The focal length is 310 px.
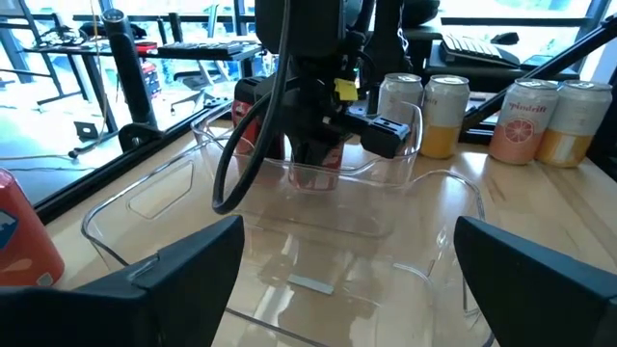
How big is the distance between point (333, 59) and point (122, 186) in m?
0.35

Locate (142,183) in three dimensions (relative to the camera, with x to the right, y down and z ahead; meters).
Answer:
(-0.239, 0.007, 0.440)

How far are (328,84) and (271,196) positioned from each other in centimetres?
15.1

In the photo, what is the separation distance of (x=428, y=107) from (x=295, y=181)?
0.26 m

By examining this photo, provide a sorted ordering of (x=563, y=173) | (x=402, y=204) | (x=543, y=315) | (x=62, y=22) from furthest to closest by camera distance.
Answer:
1. (x=62, y=22)
2. (x=563, y=173)
3. (x=402, y=204)
4. (x=543, y=315)

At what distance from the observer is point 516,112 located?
458mm

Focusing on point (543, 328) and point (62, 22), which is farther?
point (62, 22)

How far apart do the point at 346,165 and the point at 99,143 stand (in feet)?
9.06

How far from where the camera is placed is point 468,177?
454 millimetres

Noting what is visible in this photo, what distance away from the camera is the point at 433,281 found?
11.50 inches

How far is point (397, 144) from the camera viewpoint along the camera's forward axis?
273 mm

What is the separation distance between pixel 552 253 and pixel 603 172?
0.55 metres

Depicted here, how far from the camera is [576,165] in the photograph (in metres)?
0.48

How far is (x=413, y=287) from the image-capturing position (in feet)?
0.94

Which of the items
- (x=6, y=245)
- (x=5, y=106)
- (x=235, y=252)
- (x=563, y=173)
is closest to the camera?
(x=235, y=252)

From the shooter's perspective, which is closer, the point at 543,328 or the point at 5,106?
the point at 543,328

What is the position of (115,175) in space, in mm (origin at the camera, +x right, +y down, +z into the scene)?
(-285, -4, 451)

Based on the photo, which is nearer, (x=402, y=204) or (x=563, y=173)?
(x=402, y=204)

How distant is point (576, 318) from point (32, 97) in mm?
4490

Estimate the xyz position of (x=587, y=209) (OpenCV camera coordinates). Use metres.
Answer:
(0.345, 0.039, 0.386)

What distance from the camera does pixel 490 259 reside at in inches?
3.37

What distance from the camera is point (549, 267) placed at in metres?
0.07

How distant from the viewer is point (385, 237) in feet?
1.13
